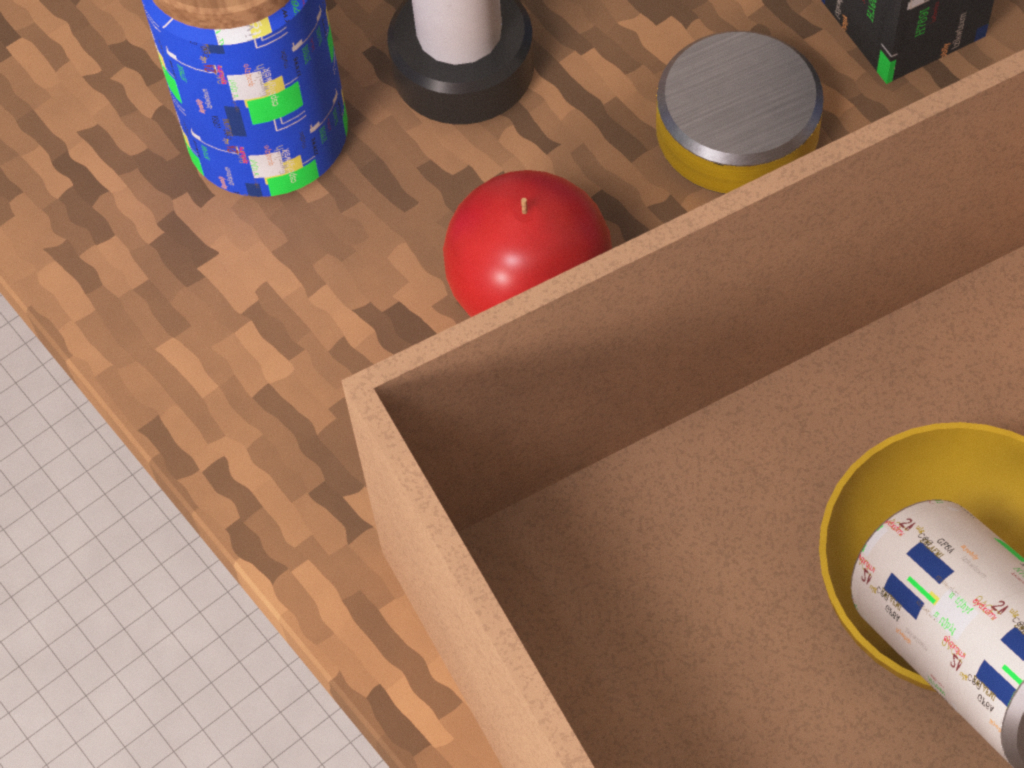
How far off is point (927, 369) from whoever took this picture?
Answer: Looks like 104.2 cm.
How far off is the can seen at (737, 109) from whoever took this picture?
Answer: Looks like 108.2 cm.
How far off is point (449, 94) from whoever took this picture?
Answer: Looks like 110.0 cm.
How far off is point (486, 331) from whoever took this picture?
Answer: Looks like 87.0 cm.
How far off is point (181, 100) from whoever took this picture?
Answer: Looks like 105.3 cm.
How far off is point (609, 583) from whoever took this picture?
Answer: Looks like 99.5 cm.
i need the depth for point (1010, 278)
Answer: Looks like 106.4 cm.
